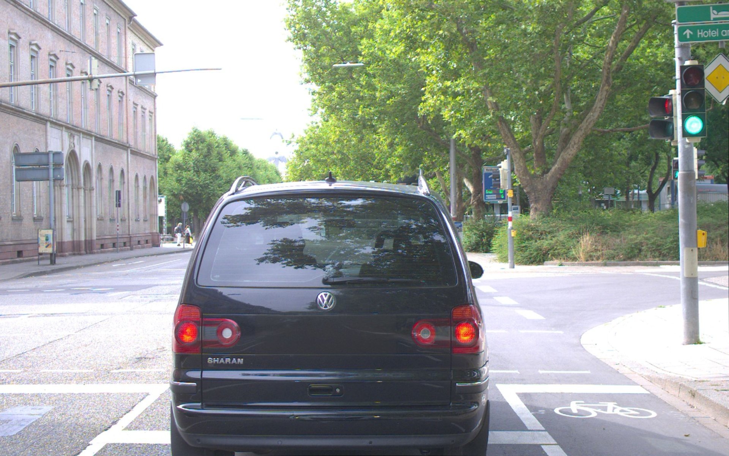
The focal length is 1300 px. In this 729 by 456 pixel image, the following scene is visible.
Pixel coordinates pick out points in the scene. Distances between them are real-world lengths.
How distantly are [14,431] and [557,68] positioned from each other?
28337 mm

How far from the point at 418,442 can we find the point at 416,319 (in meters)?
0.61

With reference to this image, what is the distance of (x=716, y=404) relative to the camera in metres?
10.1

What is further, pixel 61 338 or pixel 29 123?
pixel 29 123

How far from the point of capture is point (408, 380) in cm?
655

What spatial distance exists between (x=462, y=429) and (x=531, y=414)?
395 centimetres

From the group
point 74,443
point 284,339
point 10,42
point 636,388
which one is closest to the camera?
point 284,339

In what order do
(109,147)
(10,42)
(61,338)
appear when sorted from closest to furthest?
(61,338)
(10,42)
(109,147)

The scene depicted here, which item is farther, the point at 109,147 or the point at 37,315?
the point at 109,147

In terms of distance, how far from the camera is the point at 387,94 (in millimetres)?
56021

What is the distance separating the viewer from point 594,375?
1258 cm

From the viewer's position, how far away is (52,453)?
334 inches

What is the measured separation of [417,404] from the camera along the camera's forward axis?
21.1ft

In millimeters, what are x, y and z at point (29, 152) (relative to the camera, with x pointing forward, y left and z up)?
(50629, 12968, 2730)

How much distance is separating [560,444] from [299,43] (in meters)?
51.3

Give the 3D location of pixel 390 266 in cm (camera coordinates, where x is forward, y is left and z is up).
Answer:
(654, -14, -21)

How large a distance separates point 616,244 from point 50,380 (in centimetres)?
2729

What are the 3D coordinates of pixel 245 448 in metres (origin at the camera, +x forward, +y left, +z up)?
(6.44, 0.58, -1.11)

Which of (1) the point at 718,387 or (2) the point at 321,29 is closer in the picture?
(1) the point at 718,387

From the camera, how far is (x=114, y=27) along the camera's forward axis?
6768cm

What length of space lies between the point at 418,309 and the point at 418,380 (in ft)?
1.18

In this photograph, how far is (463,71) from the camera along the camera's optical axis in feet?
142

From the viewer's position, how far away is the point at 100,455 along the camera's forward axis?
8.37 meters
